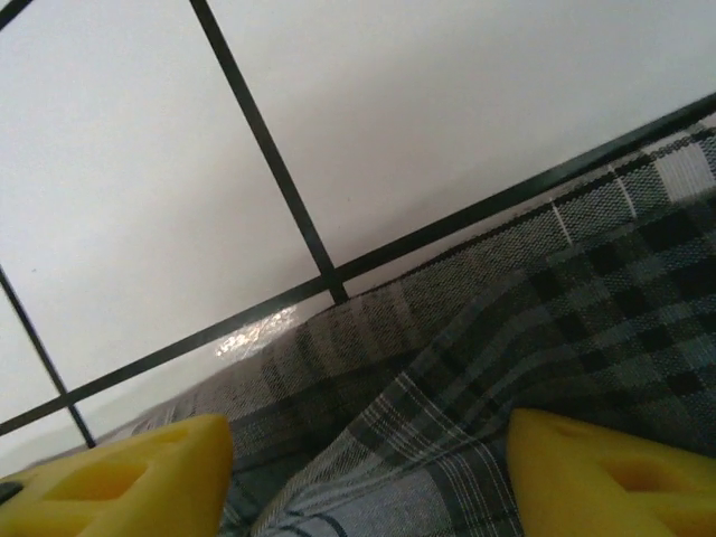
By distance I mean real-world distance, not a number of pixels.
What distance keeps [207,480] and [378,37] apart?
94 mm

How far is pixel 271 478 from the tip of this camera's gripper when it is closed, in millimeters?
31

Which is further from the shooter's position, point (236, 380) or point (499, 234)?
point (236, 380)

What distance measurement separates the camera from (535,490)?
0.08 metres

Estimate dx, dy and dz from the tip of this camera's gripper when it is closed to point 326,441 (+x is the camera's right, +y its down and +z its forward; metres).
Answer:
(-0.009, 0.004, 0.008)

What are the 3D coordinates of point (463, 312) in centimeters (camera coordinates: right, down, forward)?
(2.1, 0.8, 8.7)

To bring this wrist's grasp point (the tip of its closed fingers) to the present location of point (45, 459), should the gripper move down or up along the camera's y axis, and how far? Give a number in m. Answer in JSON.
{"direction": "down", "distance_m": 0.028}

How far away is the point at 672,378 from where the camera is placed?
3.01 inches

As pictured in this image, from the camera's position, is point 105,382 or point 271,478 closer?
point 271,478

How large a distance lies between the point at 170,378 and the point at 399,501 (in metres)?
0.07

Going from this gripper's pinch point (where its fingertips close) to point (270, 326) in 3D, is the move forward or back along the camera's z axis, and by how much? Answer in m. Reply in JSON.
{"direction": "forward", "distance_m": 0.020}

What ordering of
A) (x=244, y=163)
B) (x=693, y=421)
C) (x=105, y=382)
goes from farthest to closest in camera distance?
1. (x=105, y=382)
2. (x=244, y=163)
3. (x=693, y=421)

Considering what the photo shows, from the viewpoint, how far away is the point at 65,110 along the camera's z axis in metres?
0.12

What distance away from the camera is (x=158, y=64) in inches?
4.23

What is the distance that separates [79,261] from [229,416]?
0.06 metres

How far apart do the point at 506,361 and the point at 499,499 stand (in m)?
0.03

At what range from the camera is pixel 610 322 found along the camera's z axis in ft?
0.26

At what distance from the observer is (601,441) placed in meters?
0.07

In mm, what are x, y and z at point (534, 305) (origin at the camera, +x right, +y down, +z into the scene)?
(34, 6, 84)

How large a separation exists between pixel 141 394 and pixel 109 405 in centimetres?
1.4

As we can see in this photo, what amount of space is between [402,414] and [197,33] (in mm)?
98

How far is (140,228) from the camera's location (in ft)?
0.39

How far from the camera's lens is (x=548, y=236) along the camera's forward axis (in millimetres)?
85

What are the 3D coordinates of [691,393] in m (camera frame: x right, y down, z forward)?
(0.058, 0.021, 0.075)

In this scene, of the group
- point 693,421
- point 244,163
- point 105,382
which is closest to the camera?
point 693,421

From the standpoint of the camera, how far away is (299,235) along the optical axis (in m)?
0.11

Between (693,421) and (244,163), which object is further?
(244,163)
